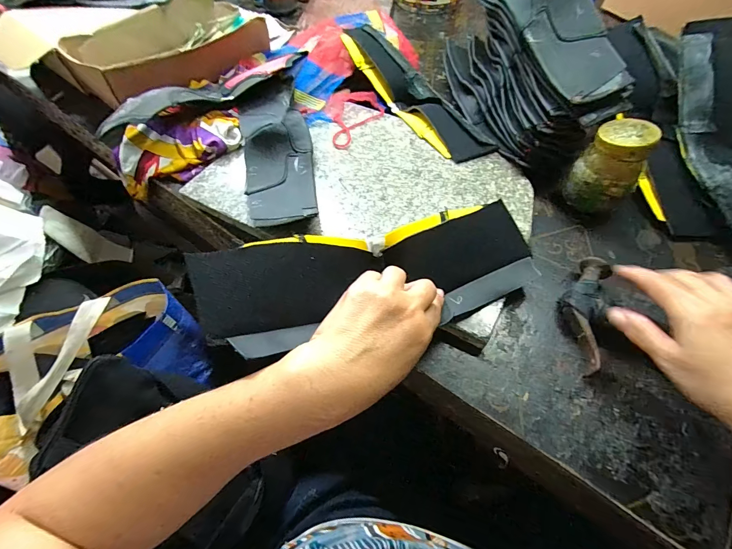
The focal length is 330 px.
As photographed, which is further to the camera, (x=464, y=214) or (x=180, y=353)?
(x=180, y=353)

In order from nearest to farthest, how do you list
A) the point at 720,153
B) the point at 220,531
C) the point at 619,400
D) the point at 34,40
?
the point at 619,400 < the point at 220,531 < the point at 720,153 < the point at 34,40

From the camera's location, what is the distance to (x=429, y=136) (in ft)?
1.515

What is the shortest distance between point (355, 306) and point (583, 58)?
1.309 feet

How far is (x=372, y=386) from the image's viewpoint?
224mm

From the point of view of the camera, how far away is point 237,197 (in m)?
0.412

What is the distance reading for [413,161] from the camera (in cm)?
44.3

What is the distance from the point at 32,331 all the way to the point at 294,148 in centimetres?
40.8

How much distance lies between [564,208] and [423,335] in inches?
11.90

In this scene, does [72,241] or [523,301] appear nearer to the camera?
[523,301]

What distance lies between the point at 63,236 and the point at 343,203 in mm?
581

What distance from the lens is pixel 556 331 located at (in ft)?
1.092

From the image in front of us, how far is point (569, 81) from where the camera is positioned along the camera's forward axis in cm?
37.2

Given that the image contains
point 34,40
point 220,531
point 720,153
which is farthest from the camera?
point 34,40

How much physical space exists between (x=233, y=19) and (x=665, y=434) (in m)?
0.873

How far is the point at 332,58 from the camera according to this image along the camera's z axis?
0.551 meters

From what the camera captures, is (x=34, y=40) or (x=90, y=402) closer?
(x=90, y=402)

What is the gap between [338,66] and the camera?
21.35 inches

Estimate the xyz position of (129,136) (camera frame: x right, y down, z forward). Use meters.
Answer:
(-0.340, -0.198, 0.477)

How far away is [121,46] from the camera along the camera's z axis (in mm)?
539

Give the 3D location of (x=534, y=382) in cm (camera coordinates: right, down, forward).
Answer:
(15.5, 9.9, 30.6)

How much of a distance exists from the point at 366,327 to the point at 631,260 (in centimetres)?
34.3

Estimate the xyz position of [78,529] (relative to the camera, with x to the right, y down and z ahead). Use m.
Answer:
(-0.174, 0.154, 0.201)
